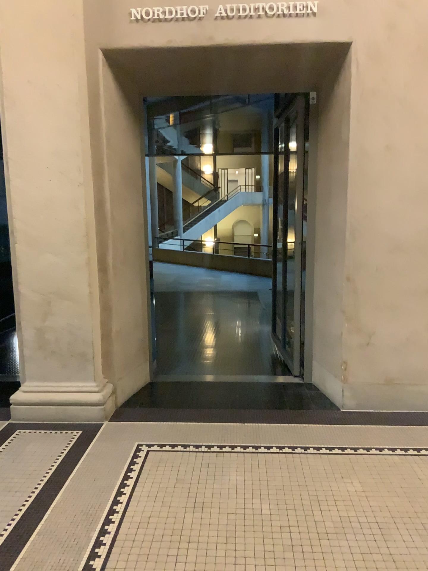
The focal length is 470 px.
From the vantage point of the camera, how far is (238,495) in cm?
259

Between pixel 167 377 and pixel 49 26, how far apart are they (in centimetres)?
303

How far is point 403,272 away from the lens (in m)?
3.53

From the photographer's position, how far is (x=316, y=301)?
4141mm

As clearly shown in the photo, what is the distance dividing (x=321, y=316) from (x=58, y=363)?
7.17 ft

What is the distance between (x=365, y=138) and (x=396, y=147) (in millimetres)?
230

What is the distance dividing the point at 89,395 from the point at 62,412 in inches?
9.3

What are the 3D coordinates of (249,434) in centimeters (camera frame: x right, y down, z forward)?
(25, 108, 329)

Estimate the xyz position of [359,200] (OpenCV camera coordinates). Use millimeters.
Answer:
(1064, -572, 3459)

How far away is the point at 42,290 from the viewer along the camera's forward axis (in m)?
3.55

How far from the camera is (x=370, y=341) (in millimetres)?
3621

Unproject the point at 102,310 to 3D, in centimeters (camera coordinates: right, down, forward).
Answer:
(-86, 24, 369)

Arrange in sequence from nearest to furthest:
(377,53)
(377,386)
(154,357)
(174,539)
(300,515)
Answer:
(174,539) → (300,515) → (377,53) → (377,386) → (154,357)

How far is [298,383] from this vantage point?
4324 millimetres

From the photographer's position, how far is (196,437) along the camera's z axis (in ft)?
10.7

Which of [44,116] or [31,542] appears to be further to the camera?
[44,116]

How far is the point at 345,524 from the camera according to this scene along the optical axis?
7.70ft

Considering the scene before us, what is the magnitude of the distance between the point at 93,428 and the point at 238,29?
3021mm

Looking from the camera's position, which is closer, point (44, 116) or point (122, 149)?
point (44, 116)

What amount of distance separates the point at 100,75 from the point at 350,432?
312cm

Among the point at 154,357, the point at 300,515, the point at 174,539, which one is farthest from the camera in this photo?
the point at 154,357

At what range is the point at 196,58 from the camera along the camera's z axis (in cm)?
348

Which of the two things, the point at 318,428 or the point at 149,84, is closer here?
the point at 318,428
